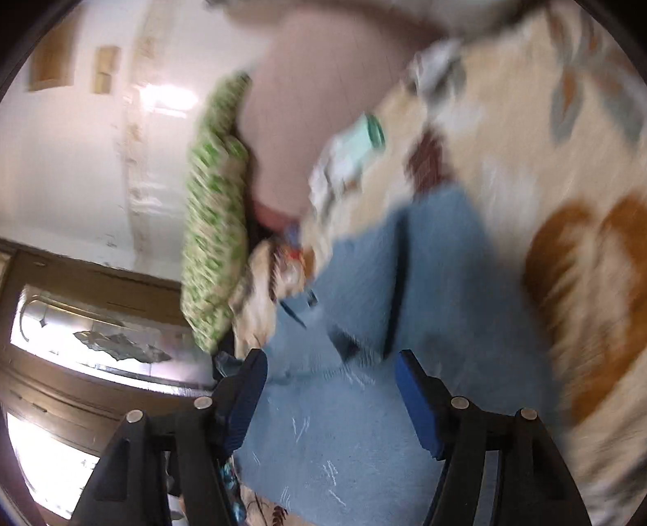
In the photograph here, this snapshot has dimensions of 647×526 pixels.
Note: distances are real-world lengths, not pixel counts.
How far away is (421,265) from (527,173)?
0.111m

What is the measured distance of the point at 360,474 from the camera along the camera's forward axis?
0.535 ft

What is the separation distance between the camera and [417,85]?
8.75 inches

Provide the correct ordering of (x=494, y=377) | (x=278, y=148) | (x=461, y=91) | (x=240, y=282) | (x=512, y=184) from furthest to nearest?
1. (x=240, y=282)
2. (x=278, y=148)
3. (x=461, y=91)
4. (x=512, y=184)
5. (x=494, y=377)

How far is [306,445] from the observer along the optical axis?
24.9cm

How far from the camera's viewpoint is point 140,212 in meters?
0.869

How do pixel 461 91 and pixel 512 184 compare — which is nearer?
pixel 512 184

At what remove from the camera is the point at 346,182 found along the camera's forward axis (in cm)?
34.0

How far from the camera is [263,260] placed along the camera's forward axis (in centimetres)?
54.2

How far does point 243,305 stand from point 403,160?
1.761 ft

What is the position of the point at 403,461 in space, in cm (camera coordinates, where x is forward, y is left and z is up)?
(13.8, -6.0, -14.7)

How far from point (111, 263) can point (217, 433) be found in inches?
58.49

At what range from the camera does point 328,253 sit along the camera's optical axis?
350mm

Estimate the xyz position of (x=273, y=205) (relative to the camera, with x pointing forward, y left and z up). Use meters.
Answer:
(0.473, 0.095, 0.113)

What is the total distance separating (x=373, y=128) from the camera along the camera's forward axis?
0.929ft

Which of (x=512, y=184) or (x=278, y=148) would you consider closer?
(x=512, y=184)

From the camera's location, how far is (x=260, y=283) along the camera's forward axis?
0.553m

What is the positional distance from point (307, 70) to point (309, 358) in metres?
0.395

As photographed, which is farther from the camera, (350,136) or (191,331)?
(191,331)

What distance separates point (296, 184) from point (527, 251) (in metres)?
0.373

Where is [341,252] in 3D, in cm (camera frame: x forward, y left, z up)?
(27.2, -2.0, 1.2)

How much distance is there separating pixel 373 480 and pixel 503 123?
310 mm

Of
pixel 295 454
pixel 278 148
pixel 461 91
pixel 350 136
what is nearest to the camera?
pixel 461 91
